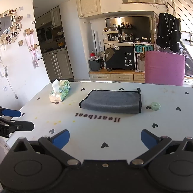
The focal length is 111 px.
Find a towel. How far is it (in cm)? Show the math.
Location: (111, 101)
Opposite edges: (79, 103), (141, 100)
Size in pixels = sqrt((141 - 79)^2 + (103 - 100)^2) = 62 px
True size ≈ 30.6 cm
Distance = focal length * true size / size in pixels = 111 * 30.6 / 62 = 54.8 cm
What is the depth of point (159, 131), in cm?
38.1
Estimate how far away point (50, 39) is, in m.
2.520
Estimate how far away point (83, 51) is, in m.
2.108
